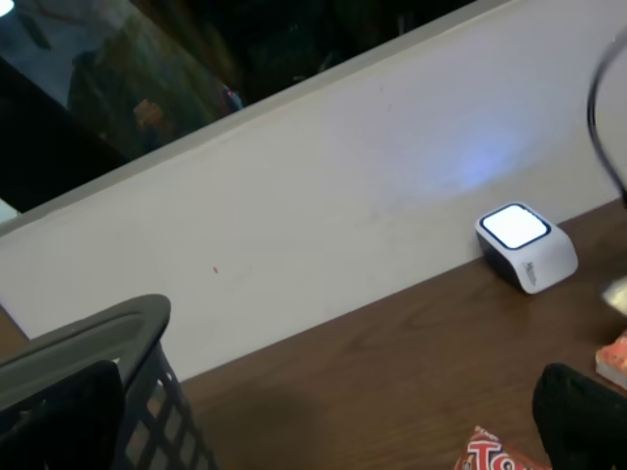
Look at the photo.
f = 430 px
Question: How far is the white wall panel near (x=336, y=196) from me, looking through this camera? Reply in plain English.
Answer: In camera coordinates, the white wall panel near (x=336, y=196) has a depth of 65.8 centimetres.

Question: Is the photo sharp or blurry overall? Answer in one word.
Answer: Blurry

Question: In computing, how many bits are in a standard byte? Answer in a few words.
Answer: Eight bits

Question: Tell me the distance from the camera to the brown table near (x=401, y=380). Reply in plain English.
Answer: The brown table near (x=401, y=380) sits 53.2 centimetres from the camera.

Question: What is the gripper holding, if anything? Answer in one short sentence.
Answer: The gripper isn't holding anything.

Question: Camera-to-small white scanner near (x=528, y=246) range? Reply in plain English.
Answer: From the viewpoint of this photo, the small white scanner near (x=528, y=246) is 55.6 centimetres away.

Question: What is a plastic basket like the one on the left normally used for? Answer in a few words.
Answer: Holding or carrying items

